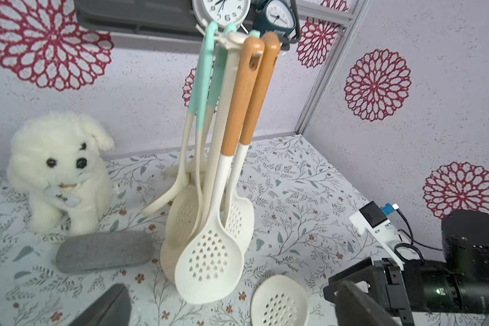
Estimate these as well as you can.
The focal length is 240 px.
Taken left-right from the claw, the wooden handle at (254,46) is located 14 millimetres to the right.
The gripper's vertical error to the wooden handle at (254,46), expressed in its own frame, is 78 millimetres up.
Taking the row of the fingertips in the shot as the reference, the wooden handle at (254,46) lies above it.
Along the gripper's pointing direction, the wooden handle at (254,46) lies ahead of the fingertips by 181 millimetres.
